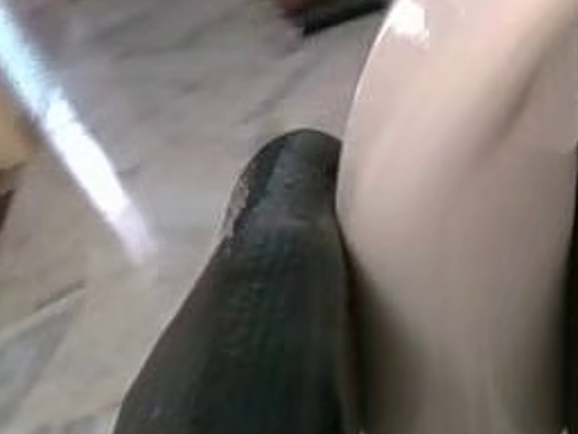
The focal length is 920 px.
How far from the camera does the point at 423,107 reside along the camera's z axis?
0.212 ft

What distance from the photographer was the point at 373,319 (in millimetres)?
75

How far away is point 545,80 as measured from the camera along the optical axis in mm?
62

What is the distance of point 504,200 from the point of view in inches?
2.62

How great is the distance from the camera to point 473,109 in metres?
0.062

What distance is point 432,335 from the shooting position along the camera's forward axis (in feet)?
0.243

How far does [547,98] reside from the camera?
0.063m

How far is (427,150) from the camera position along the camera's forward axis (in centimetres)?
6.5
